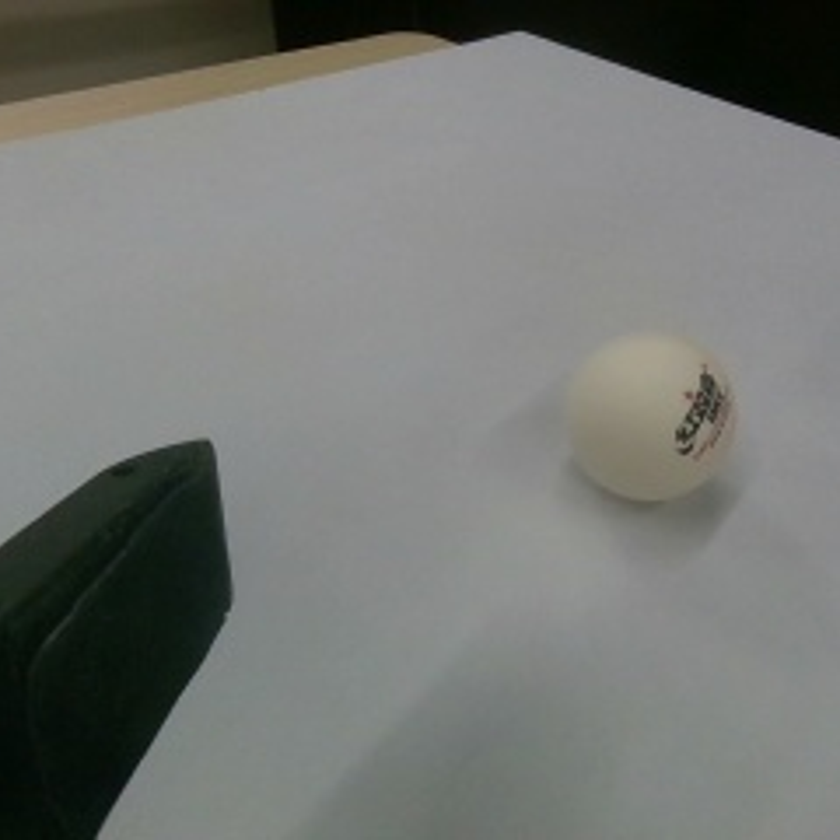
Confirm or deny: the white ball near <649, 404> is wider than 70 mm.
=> Nope
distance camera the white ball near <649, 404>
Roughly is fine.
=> 163 mm
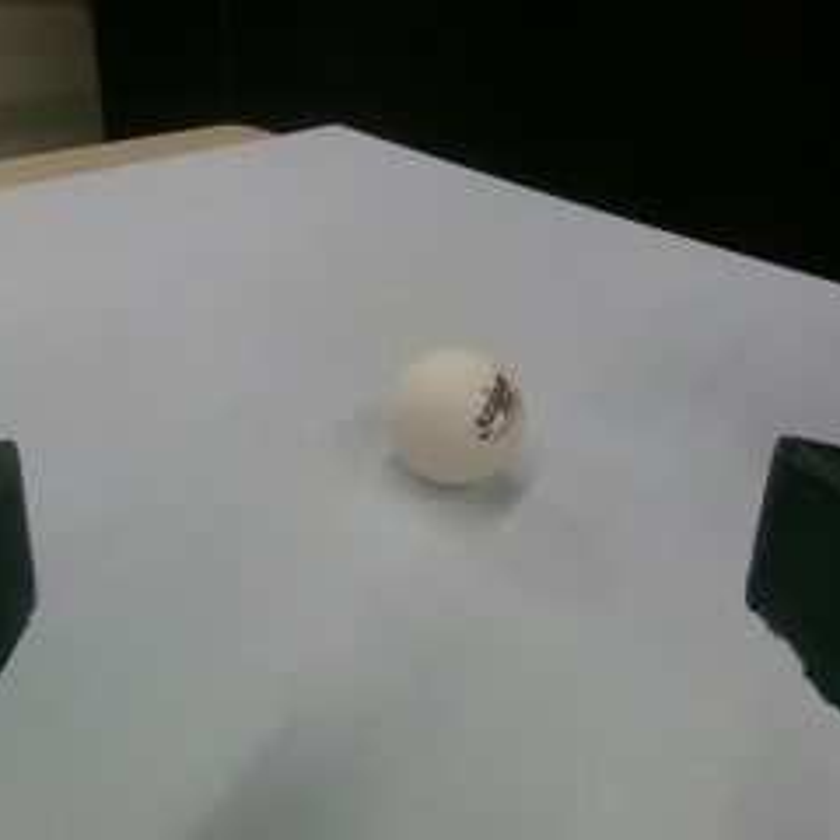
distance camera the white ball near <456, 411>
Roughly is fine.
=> 203 mm
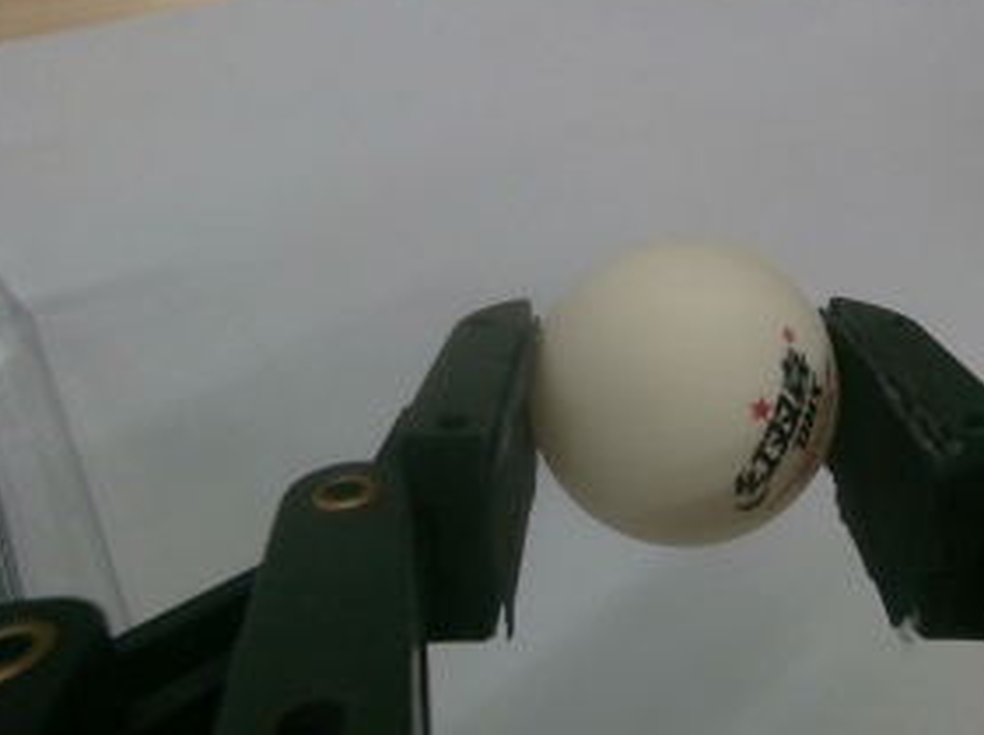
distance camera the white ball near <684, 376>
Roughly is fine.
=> 71 mm
